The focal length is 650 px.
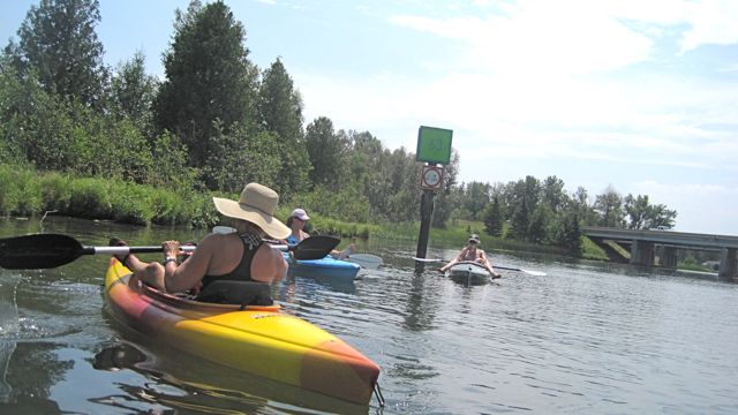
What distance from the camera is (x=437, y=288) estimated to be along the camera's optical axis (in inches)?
579

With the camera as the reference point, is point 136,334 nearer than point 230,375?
No

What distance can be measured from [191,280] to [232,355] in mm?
870

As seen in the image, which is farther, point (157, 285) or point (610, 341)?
point (610, 341)

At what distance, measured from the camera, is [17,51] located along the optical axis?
2296 inches

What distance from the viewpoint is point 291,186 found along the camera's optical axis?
1977 inches

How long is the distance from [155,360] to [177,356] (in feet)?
0.61

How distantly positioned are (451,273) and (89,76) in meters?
47.6

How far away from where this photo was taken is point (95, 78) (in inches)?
2202

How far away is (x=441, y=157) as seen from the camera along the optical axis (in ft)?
74.1

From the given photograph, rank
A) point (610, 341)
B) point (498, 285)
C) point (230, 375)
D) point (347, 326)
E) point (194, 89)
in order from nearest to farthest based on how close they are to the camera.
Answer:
point (230, 375), point (347, 326), point (610, 341), point (498, 285), point (194, 89)

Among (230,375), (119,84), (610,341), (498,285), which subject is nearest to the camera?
(230,375)

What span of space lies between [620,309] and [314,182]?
52.0m

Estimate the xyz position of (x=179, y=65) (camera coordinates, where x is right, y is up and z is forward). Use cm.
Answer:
(-1150, 863, 3962)

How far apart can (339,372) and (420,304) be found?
6.66 meters

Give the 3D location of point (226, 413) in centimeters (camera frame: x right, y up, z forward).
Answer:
(-100, -145, 459)

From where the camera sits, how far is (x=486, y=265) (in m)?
18.2

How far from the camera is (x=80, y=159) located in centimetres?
2398

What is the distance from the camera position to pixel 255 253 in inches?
231

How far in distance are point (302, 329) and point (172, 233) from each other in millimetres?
15417

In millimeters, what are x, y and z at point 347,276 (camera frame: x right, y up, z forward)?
(-440, -1415, 13477)

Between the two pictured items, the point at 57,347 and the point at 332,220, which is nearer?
the point at 57,347

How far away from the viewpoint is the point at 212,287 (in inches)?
234
